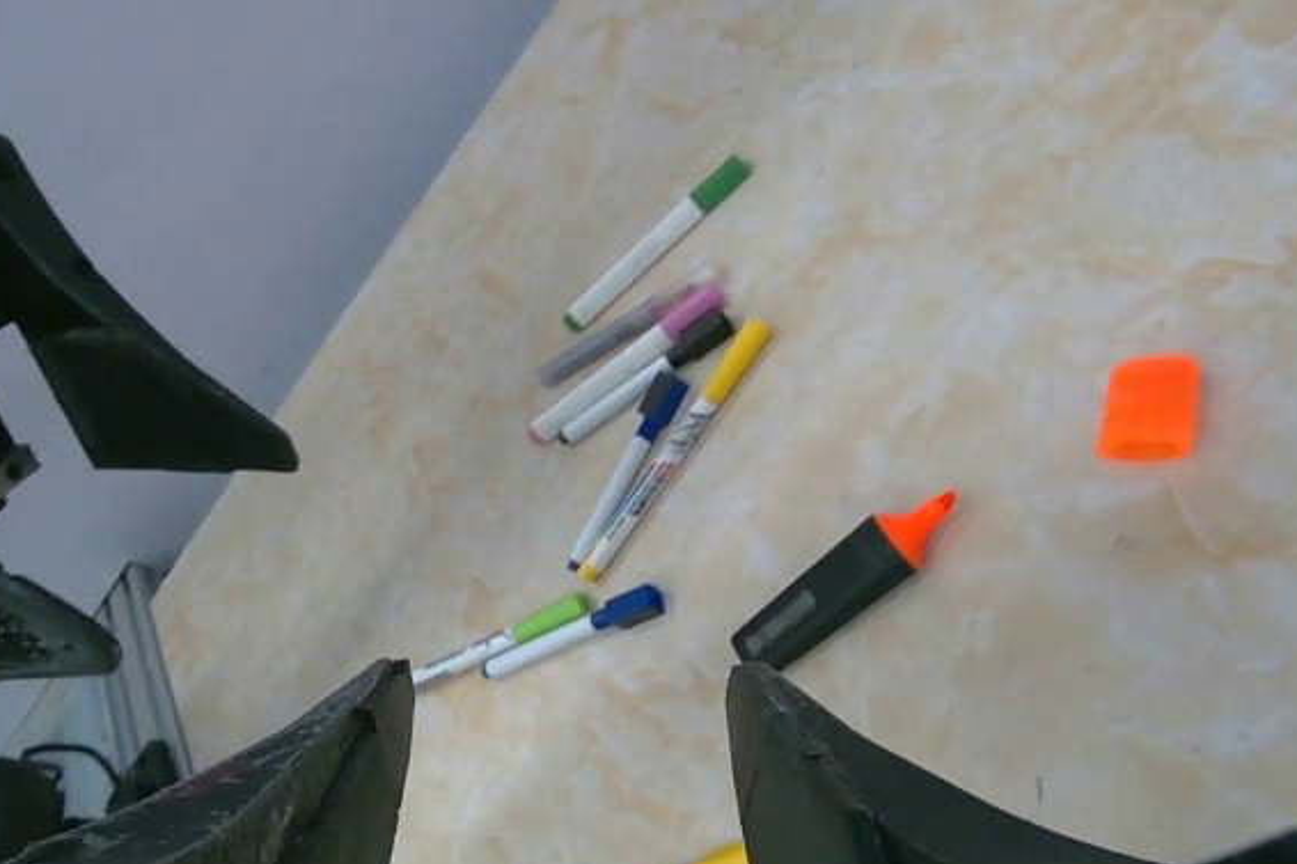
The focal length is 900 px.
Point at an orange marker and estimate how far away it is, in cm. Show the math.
Pixel: (883, 551)
Endpoints: (827, 552), (870, 603)
Span in the image = sqrt((870 - 827)**2 + (603 - 552)**2) = 67 px
Physical span ~ 2.4 cm
Distance from the camera = focal length * physical span / span in the image = 900 * 2.4 / 67 = 32.2 cm
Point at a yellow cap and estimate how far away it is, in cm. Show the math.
Pixel: (757, 333)
Endpoints: (710, 399), (762, 321)
Span in the image = sqrt((762 - 710)**2 + (399 - 321)**2) = 94 px
Physical span ~ 4.1 cm
Distance from the camera = focal length * physical span / span in the image = 900 * 4.1 / 94 = 39.3 cm
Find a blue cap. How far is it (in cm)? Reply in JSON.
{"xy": [638, 606], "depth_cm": 38.6}
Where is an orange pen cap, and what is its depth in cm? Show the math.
Pixel: (1149, 425)
Endpoints: (1144, 461), (1154, 356)
Span in the image = sqrt((1154 - 1144)**2 + (461 - 356)**2) = 105 px
Physical span ~ 3.4 cm
Distance from the camera = focal length * physical span / span in the image = 900 * 3.4 / 105 = 29.1 cm
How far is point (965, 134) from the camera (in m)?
0.375
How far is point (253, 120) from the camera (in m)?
0.640
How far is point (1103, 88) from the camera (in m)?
0.342
